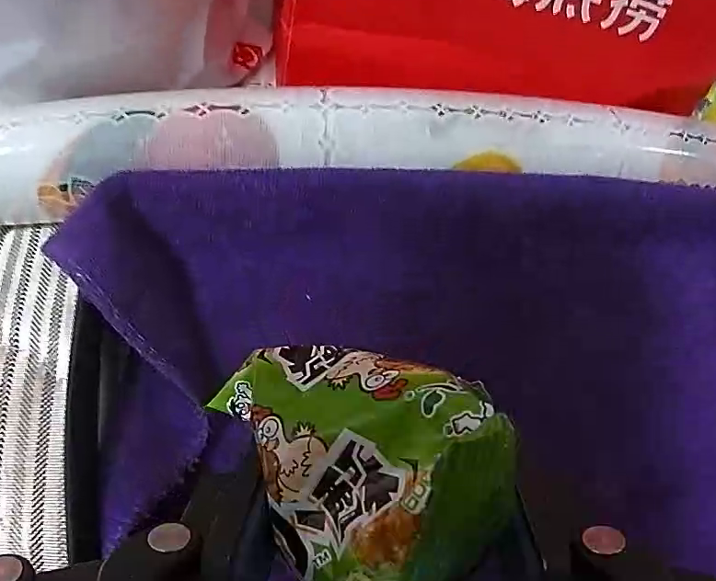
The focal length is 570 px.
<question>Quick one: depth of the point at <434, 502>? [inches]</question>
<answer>3.0 in, roughly.</answer>
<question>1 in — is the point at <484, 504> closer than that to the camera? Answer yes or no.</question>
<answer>No.</answer>
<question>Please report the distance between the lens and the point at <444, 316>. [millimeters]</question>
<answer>Approximately 196 mm.</answer>
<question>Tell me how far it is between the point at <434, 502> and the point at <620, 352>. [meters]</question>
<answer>Around 0.156 m.</answer>
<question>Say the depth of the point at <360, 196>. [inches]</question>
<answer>Around 7.4 in.</answer>
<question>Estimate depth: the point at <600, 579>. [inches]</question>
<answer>The point at <600, 579> sits about 2.5 in away.</answer>
